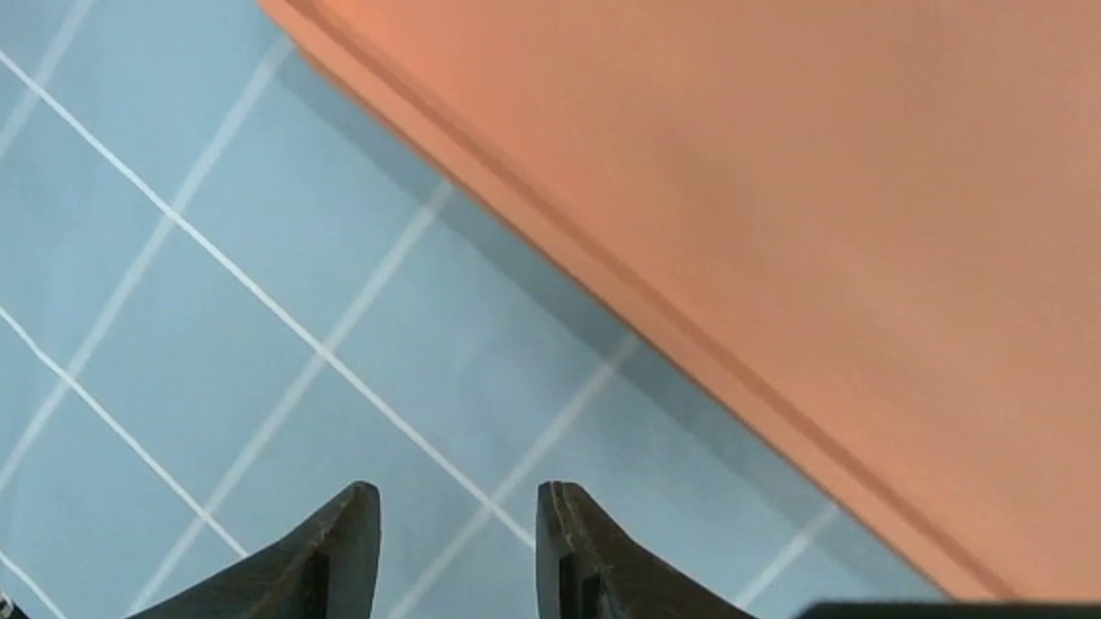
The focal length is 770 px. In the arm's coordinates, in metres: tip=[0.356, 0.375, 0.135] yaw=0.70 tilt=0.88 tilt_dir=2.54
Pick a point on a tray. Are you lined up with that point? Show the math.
Tray: at (823, 158)
Spot straight below the gripper: (565, 447)
Offset right in the picture ≈ 0.077 m
Offset up in the picture ≈ 0.087 m
Picture right, in the arm's axes = (cos(yaw), sin(yaw)) = (cos(0.70), sin(0.70)) = (0.765, 0.644)
Picture up, in the arm's axes = (-sin(yaw), cos(yaw)) = (-0.644, 0.765)
Move = offset right × picture right + offset up × picture up = 0.077 × (0.765, 0.644) + 0.087 × (-0.644, 0.765) = (0.003, 0.116) m
New position = tip + move = (0.356, 0.375) + (0.003, 0.116) = (0.359, 0.491) m
Length of the move = √(0.003² + 0.116²) = 0.116 m
Lined up (within 0.02 m)? 0.116 ≥ 0.02, so no
